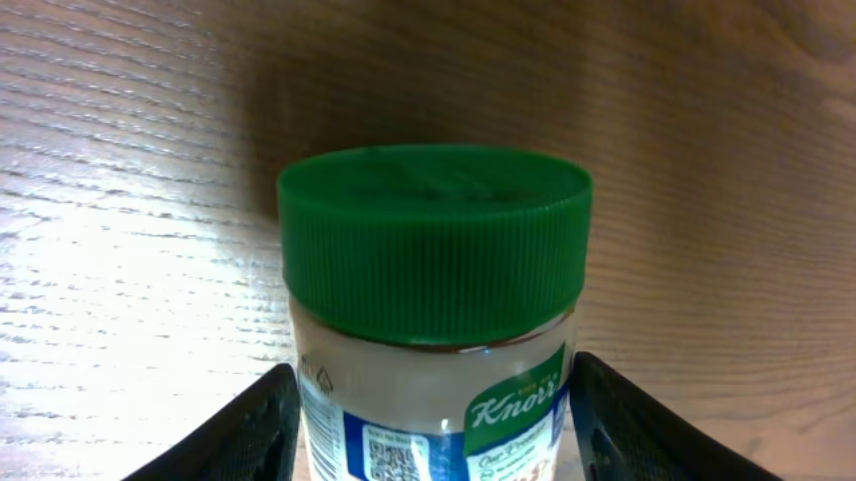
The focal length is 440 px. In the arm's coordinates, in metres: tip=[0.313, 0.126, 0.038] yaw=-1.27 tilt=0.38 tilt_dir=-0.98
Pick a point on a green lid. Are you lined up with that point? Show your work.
Green lid: at (435, 231)
Going straight down, the gripper lands at: (423, 397)
Error right in the image ≈ -0.004 m
Error up in the image ≈ 0.043 m
Image right, in the arm's axes = (cos(yaw), sin(yaw)) = (cos(-1.27), sin(-1.27)) = (0.296, -0.955)
Image up, in the arm's axes = (-sin(yaw), cos(yaw)) = (0.955, 0.296)
Move = error right × image right + error up × image up = -0.004 × (0.296, -0.955) + 0.043 × (0.955, 0.296) = (0.040, 0.017) m
Target = tip + move = (0.313, 0.126) + (0.040, 0.017) = (0.353, 0.143) m
Distance to move = √(0.040² + 0.017²) = 0.043 m
Lined up (within 0.02 m)? 0.043 ≥ 0.02, so no
